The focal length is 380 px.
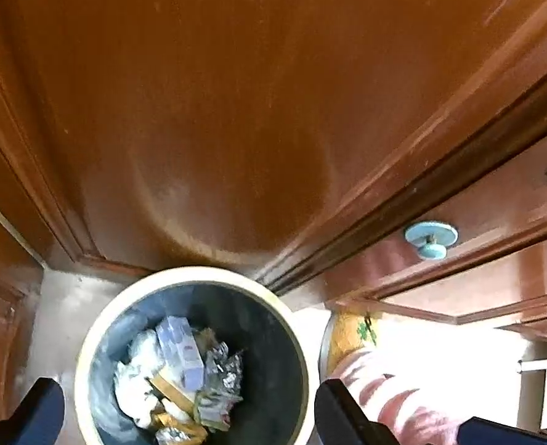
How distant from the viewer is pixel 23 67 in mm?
133

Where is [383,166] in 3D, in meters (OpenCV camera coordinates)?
(0.059, -0.030, 0.195)

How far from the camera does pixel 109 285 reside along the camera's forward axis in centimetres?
52.8

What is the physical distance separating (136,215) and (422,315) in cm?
46.0

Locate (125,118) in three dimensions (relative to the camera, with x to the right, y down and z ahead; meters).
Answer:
(-0.070, -0.054, 0.174)

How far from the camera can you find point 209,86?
15.3 centimetres

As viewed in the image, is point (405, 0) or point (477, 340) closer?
point (405, 0)

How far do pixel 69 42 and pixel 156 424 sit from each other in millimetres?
493

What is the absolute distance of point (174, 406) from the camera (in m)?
0.467

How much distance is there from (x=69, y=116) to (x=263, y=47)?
4.19 inches

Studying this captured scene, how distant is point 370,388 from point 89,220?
401 millimetres

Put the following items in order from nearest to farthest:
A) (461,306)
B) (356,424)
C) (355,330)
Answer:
1. (356,424)
2. (461,306)
3. (355,330)

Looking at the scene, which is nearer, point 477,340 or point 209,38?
point 209,38

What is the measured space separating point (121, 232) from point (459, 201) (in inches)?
10.93

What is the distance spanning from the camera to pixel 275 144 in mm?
188

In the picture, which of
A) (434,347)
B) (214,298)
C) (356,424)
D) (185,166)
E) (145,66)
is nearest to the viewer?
(356,424)

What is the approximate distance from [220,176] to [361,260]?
0.139 metres

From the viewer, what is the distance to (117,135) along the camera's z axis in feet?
0.619

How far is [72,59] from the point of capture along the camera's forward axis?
0.437ft

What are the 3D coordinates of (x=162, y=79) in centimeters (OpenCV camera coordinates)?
(-4.3, -6.2, 14.8)

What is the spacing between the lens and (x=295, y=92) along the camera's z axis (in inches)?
6.00

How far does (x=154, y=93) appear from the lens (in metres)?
0.158
